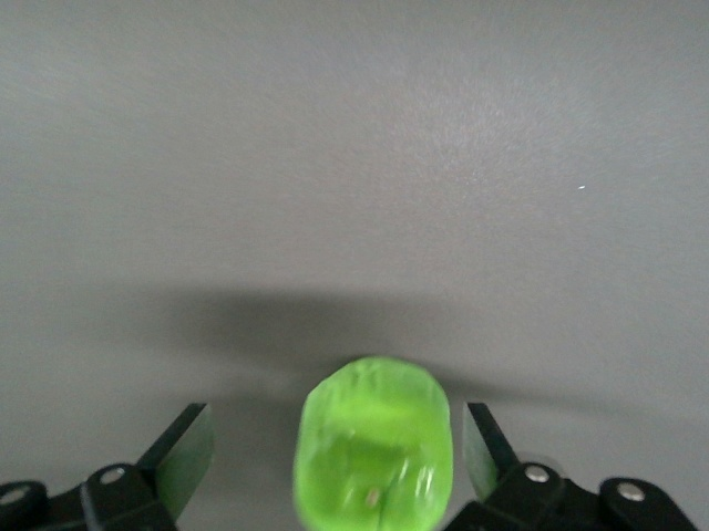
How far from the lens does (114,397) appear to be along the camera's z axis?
0.222 metres

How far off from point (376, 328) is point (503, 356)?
63 mm

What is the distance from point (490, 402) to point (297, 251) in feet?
0.393

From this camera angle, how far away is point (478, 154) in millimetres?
198

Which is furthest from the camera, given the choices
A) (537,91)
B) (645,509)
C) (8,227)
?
(8,227)

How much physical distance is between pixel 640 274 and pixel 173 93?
0.778ft

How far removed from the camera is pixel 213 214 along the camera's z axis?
0.208 m

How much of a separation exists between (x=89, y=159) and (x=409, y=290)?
17.0cm

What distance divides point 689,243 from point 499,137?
0.331 ft

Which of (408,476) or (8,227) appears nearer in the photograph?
(408,476)

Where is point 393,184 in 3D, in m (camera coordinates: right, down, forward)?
(0.017, -0.039, 0.202)

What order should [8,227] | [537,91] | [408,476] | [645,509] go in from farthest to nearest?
1. [8,227]
2. [537,91]
3. [408,476]
4. [645,509]

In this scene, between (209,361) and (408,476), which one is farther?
(209,361)

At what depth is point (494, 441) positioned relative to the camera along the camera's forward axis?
0.121 meters

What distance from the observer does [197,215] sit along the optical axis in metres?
0.209

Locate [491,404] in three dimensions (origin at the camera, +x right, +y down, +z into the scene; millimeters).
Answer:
(66, 67, 210)

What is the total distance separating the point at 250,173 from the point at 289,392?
0.110 meters

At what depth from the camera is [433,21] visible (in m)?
0.193

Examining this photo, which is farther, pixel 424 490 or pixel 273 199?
pixel 273 199

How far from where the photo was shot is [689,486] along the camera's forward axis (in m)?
0.208

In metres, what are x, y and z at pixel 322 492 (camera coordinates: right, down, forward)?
(-0.011, 0.075, 0.141)

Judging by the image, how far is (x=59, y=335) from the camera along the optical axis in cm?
22.0

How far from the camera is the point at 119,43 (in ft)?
0.665
